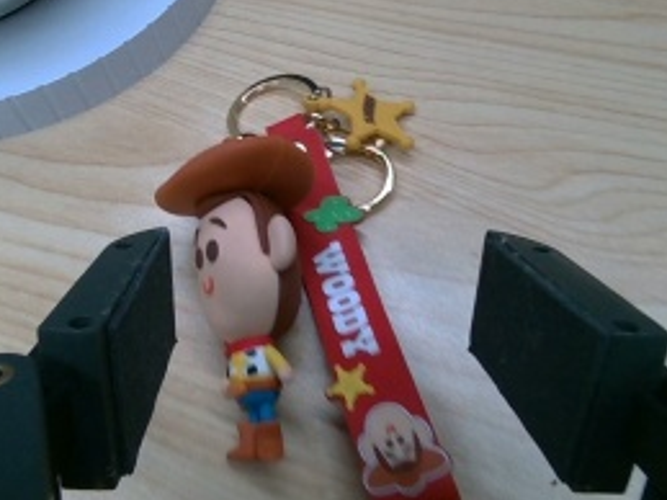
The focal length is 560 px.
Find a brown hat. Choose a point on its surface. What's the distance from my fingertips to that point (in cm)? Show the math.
Where the fingertips would meet: pixel (324, 284), depth: about 11.2 cm
Brown hat: pixel (258, 166), depth: about 12.9 cm
Ahead = object depth - fingertip depth = 12.9 - 11.2 = 1.7 cm
Right of the fingertips: about -1.4 cm
Down from the fingertips: about -2.6 cm
Straight-line distance = sqrt(ahead^2 + right^2 + down^2) = sqrt(1.7^2 + (-1.4)^2 + (-2.6)^2) = 3.4 cm
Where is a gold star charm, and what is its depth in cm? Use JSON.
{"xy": [374, 114], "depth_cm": 16.5}
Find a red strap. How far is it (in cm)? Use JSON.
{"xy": [408, 480], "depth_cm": 10.7}
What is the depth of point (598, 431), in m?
0.071
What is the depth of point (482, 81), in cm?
17.3
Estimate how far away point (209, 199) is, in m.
0.132
